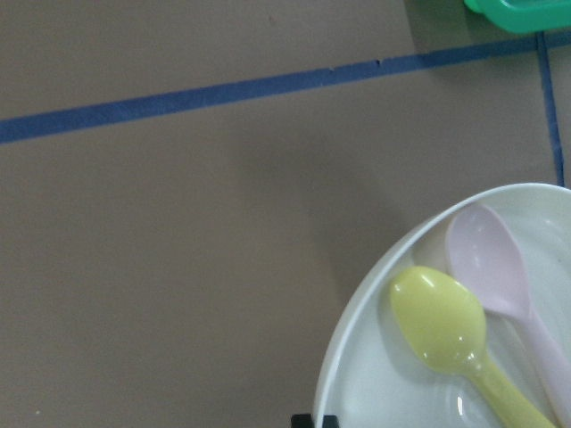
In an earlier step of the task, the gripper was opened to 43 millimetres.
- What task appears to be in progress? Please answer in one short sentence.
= The task appears to involve placing spoons on a plate or removing them from it.
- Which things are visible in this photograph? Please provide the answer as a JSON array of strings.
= ["white plate", "yellow spoon", "pink spoon", "green object", "brown surface with dark blue lines"]
- What's the camera depth reading for the plate near (384, 392), in cm? Number only.
= 17.5
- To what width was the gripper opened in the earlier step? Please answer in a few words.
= 43 millimetres
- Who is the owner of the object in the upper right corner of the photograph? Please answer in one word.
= Unknown
